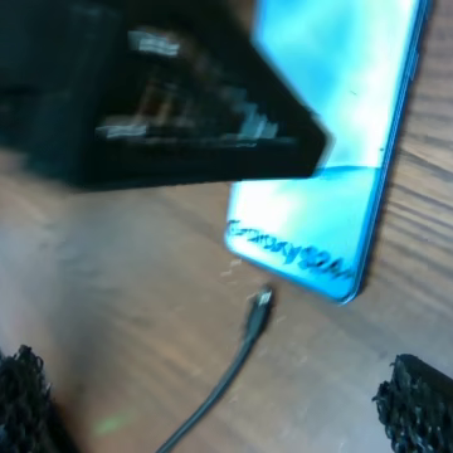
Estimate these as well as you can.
* **TCP lateral offset to the phone at (x=340, y=44):** right by 0.05m
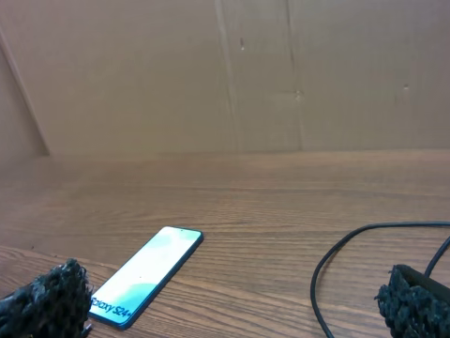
* **TCP lateral offset to the phone at (x=123, y=299):** left by 0.14m
